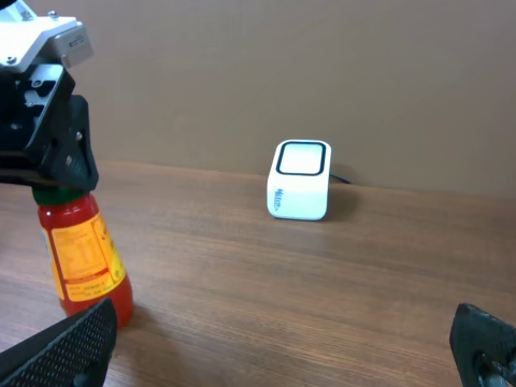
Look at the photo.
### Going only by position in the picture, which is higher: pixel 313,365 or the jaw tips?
The jaw tips.

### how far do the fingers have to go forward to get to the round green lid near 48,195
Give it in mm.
174mm.

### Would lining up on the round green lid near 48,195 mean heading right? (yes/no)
No.

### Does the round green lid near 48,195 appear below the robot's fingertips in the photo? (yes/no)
No.

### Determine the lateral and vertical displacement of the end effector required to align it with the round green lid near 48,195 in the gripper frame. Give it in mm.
Left: 187mm, down: 44mm.

